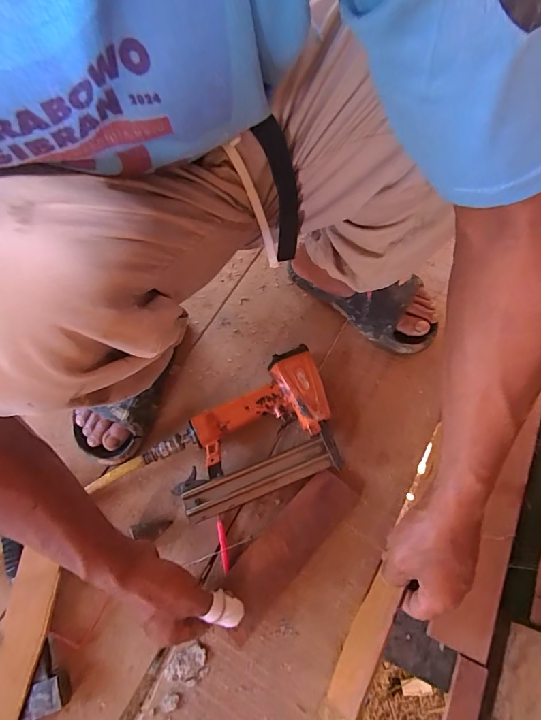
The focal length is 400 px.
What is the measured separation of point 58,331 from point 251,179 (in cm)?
23.9

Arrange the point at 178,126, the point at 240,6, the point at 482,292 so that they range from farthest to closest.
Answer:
the point at 482,292
the point at 178,126
the point at 240,6

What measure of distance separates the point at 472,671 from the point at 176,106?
60.9 centimetres

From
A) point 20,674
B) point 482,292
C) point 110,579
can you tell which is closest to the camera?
point 482,292

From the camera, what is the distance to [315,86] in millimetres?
326

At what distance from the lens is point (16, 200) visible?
20.6cm

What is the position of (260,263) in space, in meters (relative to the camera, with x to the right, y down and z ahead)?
(-0.017, -0.170, 0.708)

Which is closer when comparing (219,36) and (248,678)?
(219,36)

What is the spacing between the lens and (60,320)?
0.205 metres

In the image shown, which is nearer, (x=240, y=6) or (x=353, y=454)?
(x=240, y=6)

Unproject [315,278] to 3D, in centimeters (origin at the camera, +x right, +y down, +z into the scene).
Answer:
(6.9, -12.5, 61.8)

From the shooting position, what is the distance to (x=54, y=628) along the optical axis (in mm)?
475

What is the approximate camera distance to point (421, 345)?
58.8 cm

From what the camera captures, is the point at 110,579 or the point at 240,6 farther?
the point at 110,579

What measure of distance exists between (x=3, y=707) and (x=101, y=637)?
0.111m

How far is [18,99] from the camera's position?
170mm

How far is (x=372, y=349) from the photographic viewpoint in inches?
24.48

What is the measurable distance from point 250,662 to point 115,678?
15.8 centimetres

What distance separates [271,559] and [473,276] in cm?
39.5

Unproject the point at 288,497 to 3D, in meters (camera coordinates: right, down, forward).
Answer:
(0.024, 0.184, 0.535)

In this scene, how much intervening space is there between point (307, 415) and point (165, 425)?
20.9 cm

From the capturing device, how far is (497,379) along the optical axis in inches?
11.11

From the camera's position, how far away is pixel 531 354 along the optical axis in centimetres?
27.0
